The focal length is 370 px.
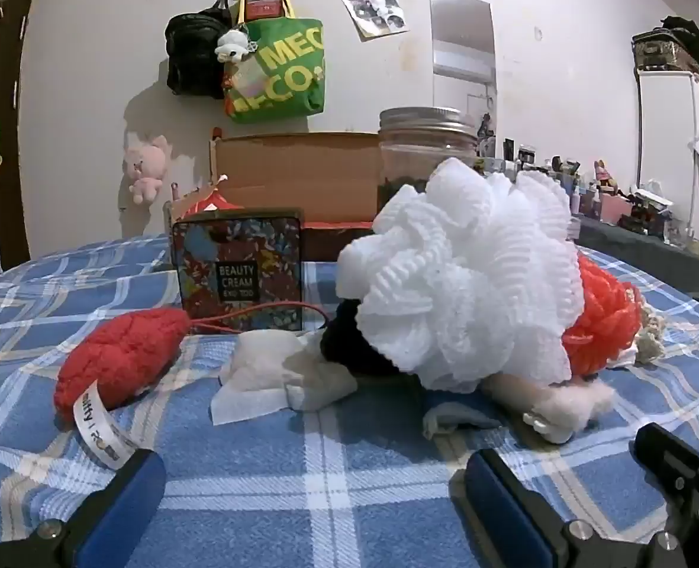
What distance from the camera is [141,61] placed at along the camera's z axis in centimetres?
106.6

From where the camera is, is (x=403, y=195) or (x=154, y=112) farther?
(x=154, y=112)

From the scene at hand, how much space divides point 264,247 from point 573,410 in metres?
0.159

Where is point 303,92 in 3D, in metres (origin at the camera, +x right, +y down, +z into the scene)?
(-0.131, -0.634, 1.068)

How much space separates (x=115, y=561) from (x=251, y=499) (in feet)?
0.149

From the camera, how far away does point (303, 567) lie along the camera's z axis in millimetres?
69

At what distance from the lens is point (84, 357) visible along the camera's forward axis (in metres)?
0.112

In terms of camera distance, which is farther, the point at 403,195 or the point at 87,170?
the point at 87,170

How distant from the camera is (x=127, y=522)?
6.3cm

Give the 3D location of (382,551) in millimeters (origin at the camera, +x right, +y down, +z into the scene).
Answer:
(10, 68, 76)

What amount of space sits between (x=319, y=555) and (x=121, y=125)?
1.552m

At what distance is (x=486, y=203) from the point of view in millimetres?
113

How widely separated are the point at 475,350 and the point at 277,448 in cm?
7.2

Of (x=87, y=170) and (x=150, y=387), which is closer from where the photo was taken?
(x=150, y=387)

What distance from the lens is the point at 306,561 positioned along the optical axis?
0.232 feet

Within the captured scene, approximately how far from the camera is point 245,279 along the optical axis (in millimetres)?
187

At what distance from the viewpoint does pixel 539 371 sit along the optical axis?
10.1cm

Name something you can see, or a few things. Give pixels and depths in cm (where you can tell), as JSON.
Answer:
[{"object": "orange mesh puff", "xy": [604, 316]}, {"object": "patterned Beauty Cream tin", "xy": [238, 269], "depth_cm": 18.5}, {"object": "blue plaid cloth", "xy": [313, 529], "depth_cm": 8.2}, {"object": "big white mesh puff", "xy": [468, 275]}, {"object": "large metal-lidded jar", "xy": [427, 145], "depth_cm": 17.9}]
